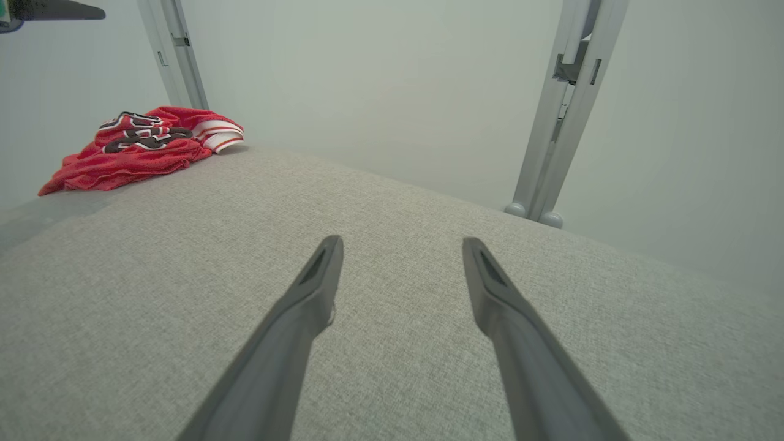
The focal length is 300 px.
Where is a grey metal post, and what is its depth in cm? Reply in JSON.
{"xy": [176, 56], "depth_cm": 83.7}
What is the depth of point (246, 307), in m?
0.197
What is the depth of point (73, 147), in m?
0.683
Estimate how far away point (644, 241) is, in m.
0.506
